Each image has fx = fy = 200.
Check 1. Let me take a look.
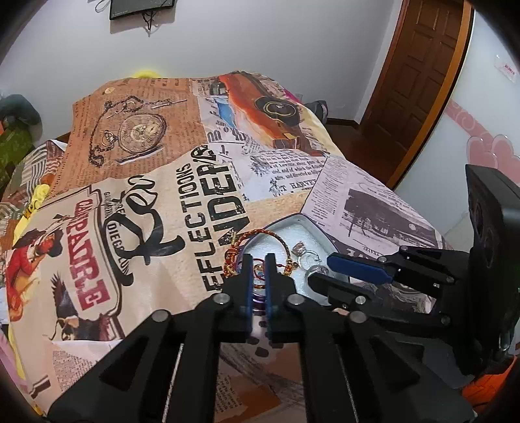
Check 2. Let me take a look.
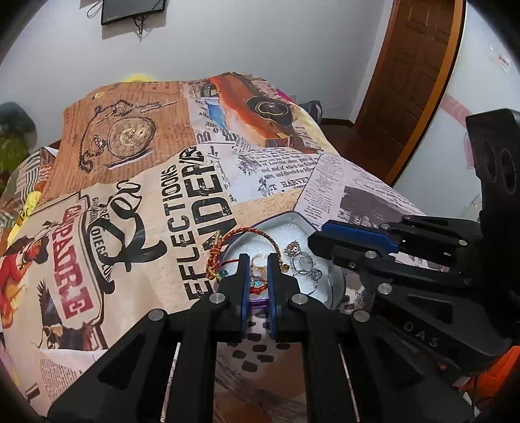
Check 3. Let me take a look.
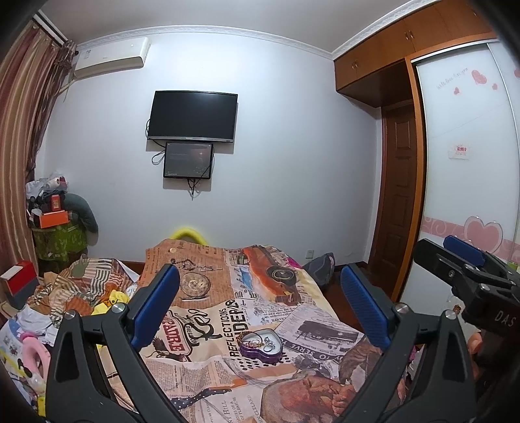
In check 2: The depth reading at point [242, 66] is 115 centimeters.
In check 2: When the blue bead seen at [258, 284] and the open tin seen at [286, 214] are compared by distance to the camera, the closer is the blue bead.
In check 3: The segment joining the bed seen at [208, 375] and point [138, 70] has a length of 216 centimeters.
